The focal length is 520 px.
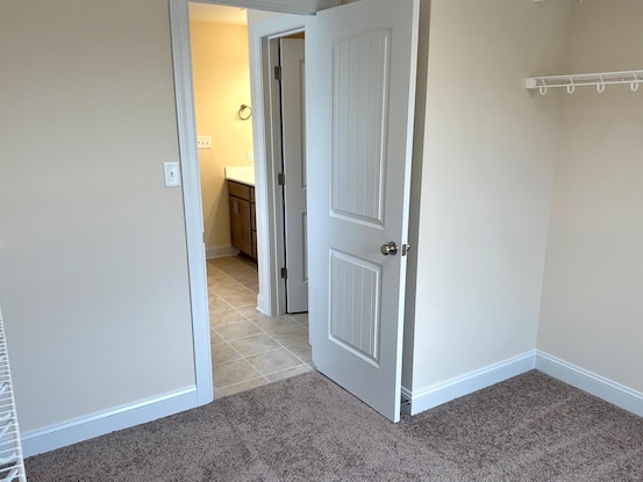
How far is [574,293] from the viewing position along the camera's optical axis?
2.92m

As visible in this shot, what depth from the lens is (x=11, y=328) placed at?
2.23 meters

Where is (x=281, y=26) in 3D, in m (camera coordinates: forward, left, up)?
(3.31, 0.25, 1.35)

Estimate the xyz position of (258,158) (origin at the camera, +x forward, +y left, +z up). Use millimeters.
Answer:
(3817, 456, 599)

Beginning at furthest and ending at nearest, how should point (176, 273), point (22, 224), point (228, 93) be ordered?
1. point (228, 93)
2. point (176, 273)
3. point (22, 224)

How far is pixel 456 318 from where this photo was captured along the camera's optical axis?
8.99 feet

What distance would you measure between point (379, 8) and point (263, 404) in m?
2.03

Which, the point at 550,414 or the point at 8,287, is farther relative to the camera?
the point at 550,414

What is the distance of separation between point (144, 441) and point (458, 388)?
1.64 metres

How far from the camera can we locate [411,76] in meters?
2.20

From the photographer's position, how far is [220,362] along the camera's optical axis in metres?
3.28

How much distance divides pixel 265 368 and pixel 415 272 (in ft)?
3.99

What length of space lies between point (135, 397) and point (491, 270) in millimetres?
1956

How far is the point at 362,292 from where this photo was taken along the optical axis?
2654 millimetres

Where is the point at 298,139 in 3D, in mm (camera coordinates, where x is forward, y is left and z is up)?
(3830, 169, 736)

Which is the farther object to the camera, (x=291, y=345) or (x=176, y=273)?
(x=291, y=345)

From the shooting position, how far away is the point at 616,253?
2.68 meters

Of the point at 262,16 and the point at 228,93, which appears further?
the point at 228,93

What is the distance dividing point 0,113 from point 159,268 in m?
0.91

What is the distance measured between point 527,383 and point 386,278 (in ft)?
4.02

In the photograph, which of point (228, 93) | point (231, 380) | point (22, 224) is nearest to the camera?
point (22, 224)

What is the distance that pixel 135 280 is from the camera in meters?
2.46

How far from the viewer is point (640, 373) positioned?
264 centimetres
